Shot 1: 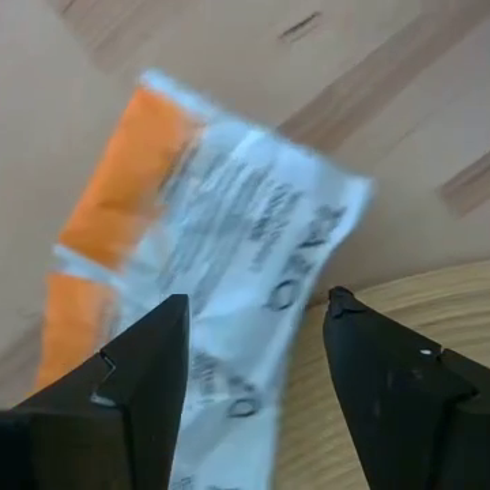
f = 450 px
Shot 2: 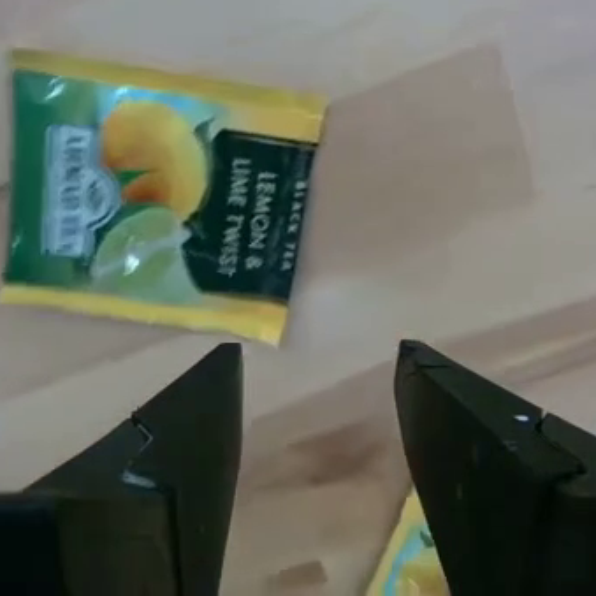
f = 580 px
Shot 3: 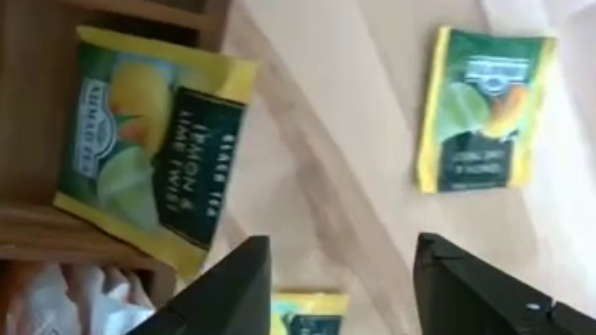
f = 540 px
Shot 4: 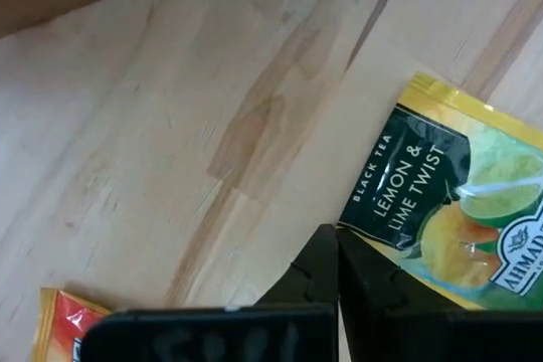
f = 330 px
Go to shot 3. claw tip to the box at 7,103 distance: 139 millimetres
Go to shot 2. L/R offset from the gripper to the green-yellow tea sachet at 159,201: 41 millimetres to the left
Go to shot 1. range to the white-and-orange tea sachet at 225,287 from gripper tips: 26 millimetres
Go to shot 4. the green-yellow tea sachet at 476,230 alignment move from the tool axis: 45 millimetres to the right and 4 millimetres up
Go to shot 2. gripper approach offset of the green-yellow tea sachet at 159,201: 48 millimetres
